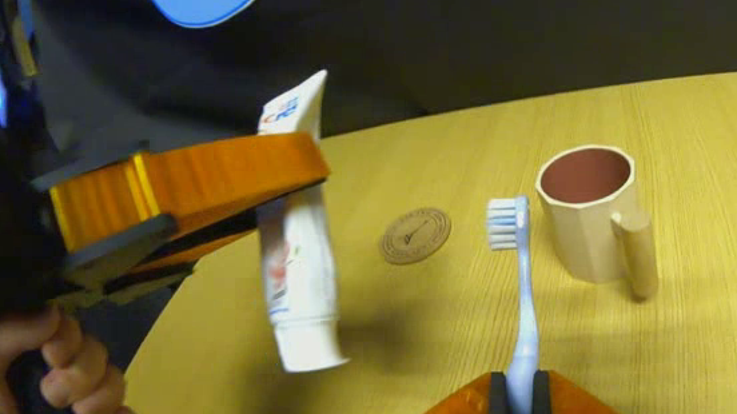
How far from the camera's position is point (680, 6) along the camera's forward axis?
37.2cm

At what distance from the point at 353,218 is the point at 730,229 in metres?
0.46

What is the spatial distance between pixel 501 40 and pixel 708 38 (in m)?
0.29

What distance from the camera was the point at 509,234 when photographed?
0.15m

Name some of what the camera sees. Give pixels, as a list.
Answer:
- toothbrush (521, 289)

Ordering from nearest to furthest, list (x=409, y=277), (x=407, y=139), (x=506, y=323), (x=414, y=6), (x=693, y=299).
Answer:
(x=693, y=299), (x=506, y=323), (x=409, y=277), (x=414, y=6), (x=407, y=139)

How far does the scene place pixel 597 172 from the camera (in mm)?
317

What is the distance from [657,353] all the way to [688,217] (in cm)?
15.8

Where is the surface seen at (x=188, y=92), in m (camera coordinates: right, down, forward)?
(-0.378, -0.242, 0.782)

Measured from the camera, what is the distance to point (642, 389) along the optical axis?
223 millimetres

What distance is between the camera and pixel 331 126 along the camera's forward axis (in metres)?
0.80

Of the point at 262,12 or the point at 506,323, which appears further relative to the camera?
the point at 262,12

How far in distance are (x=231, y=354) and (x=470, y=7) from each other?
1.901ft

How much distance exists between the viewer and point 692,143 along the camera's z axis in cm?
36.8

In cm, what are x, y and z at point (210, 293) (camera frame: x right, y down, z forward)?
(-25.8, 14.8, 63.4)

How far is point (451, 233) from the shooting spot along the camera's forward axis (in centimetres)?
46.7

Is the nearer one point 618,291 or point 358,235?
point 618,291

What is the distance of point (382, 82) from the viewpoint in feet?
2.16
